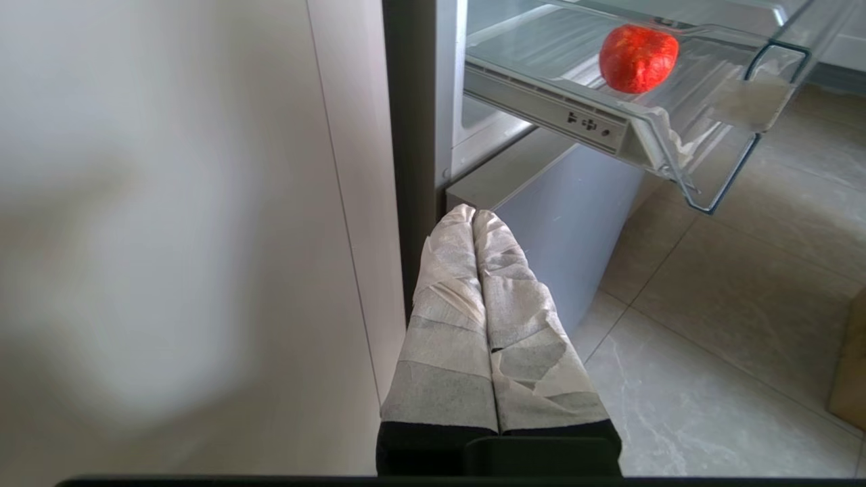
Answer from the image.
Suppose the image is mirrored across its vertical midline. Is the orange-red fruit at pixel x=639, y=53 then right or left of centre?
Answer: left
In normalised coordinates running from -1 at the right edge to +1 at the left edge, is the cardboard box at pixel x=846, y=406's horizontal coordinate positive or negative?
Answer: negative
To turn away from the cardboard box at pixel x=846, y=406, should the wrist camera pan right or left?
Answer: left
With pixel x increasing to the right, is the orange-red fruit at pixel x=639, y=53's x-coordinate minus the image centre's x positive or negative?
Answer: positive
